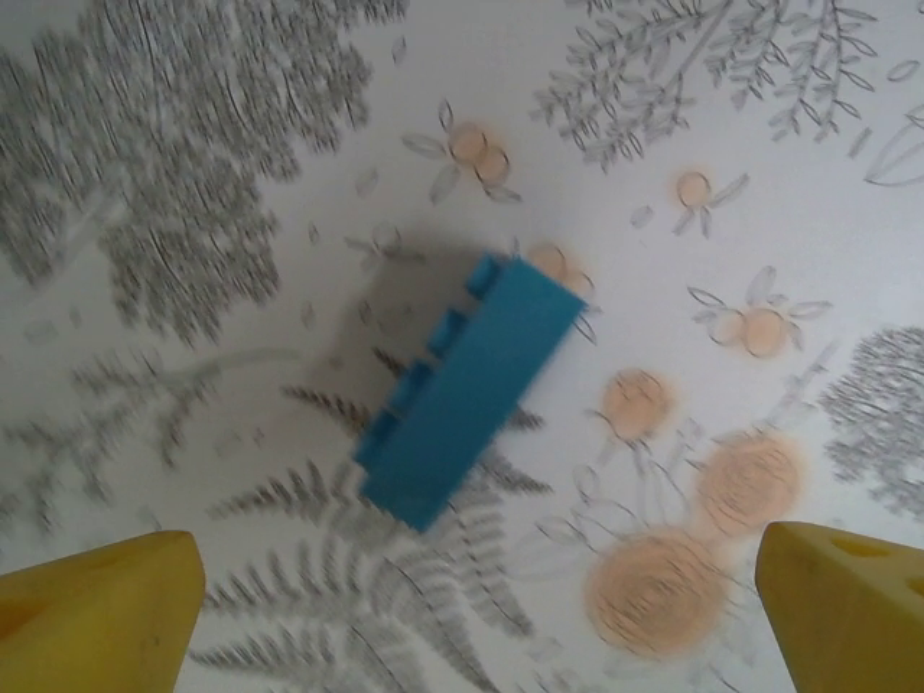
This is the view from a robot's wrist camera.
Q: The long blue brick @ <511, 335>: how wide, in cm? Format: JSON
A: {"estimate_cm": 1.8}
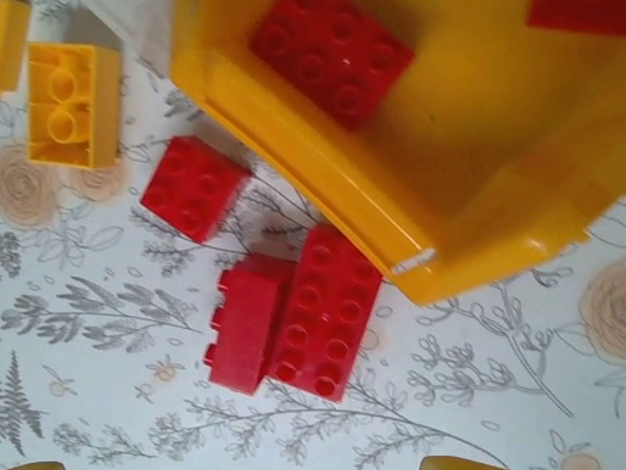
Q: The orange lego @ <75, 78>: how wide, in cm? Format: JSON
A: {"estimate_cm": 3.6}
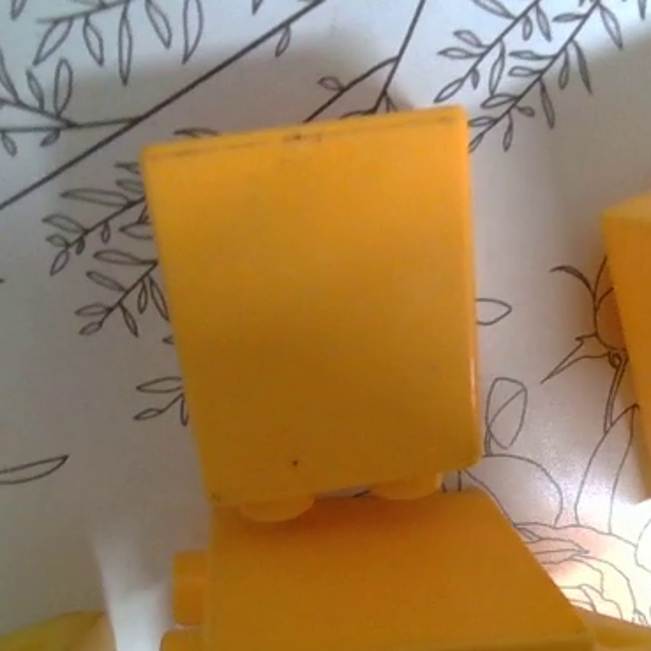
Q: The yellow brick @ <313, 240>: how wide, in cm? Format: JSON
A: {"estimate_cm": 3.1}
